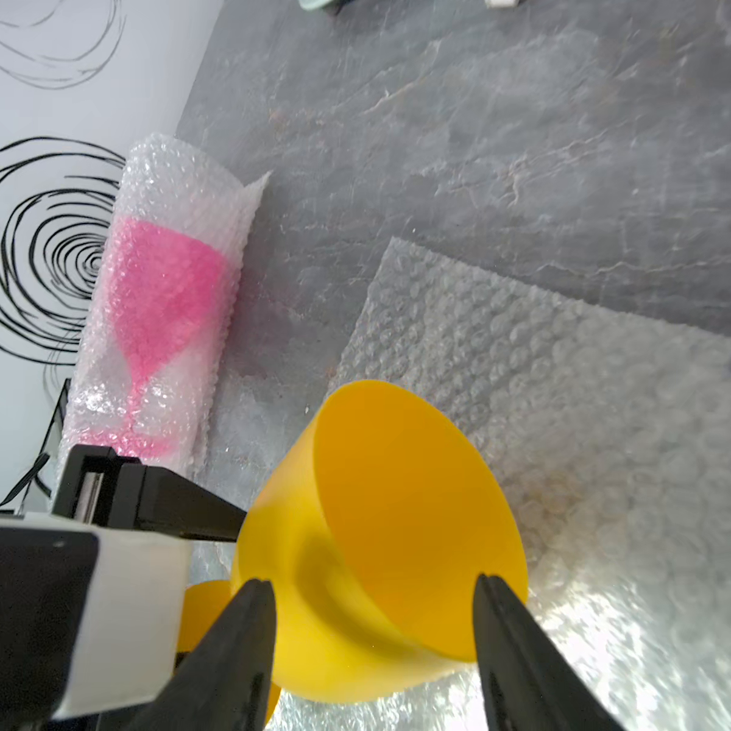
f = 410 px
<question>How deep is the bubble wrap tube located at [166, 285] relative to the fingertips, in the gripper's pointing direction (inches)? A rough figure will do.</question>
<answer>Roughly 9 in.</answer>
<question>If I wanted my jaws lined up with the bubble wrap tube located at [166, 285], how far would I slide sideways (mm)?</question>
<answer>Close to 158 mm to the left.</answer>
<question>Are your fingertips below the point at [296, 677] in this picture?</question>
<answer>No.</answer>
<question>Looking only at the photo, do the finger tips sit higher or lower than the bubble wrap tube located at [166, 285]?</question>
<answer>In the photo, the finger tips appear lower than the bubble wrap tube located at [166, 285].</answer>
